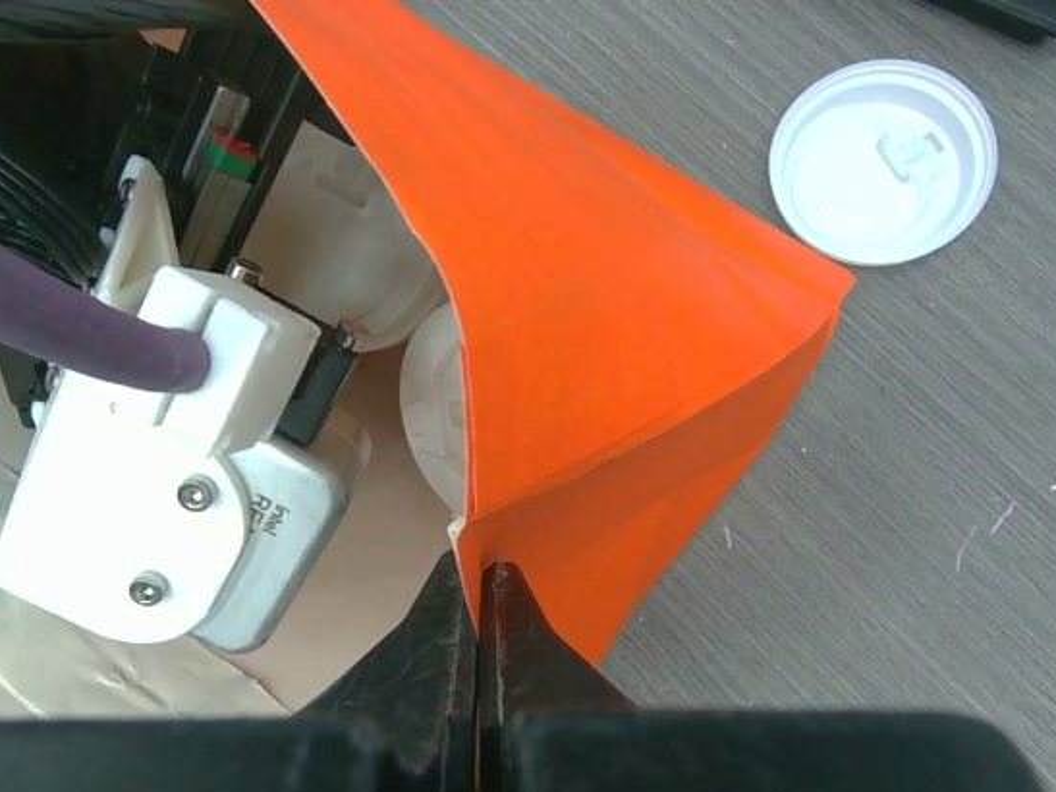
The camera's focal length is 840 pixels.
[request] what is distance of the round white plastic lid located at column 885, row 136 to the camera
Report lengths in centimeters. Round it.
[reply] approximately 37 centimeters
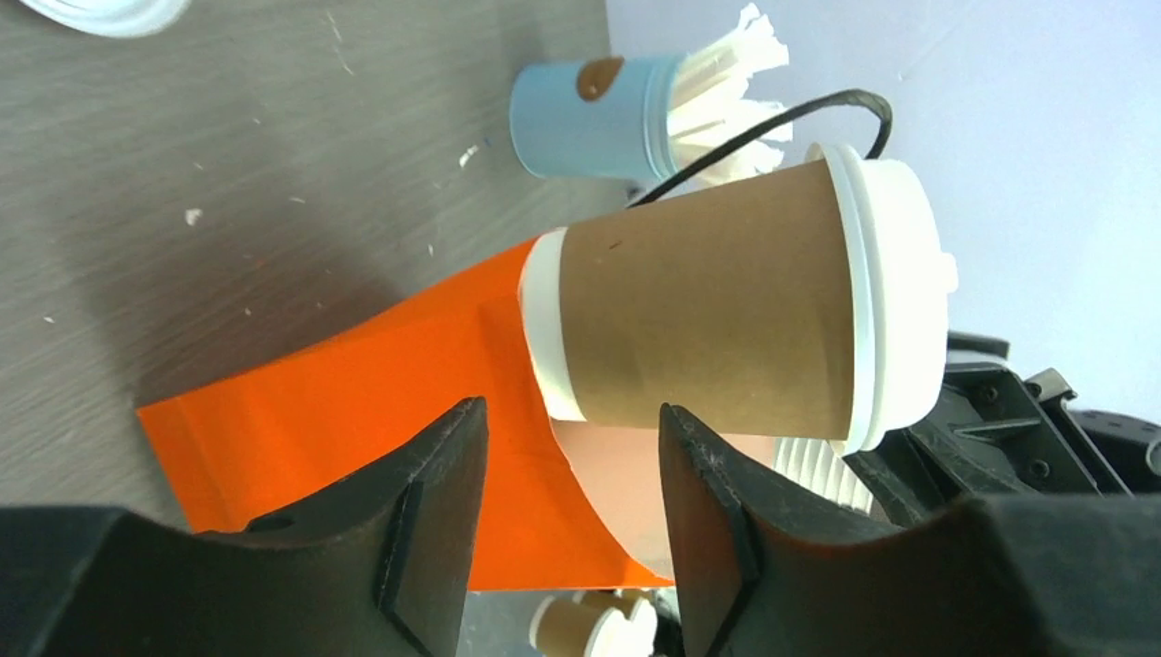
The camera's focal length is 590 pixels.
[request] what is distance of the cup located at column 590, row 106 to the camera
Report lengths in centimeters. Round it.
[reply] approximately 50 centimeters
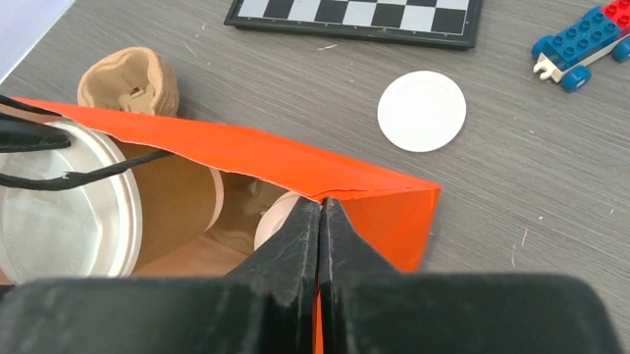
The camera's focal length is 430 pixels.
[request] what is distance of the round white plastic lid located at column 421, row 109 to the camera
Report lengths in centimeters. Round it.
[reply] approximately 46 centimeters
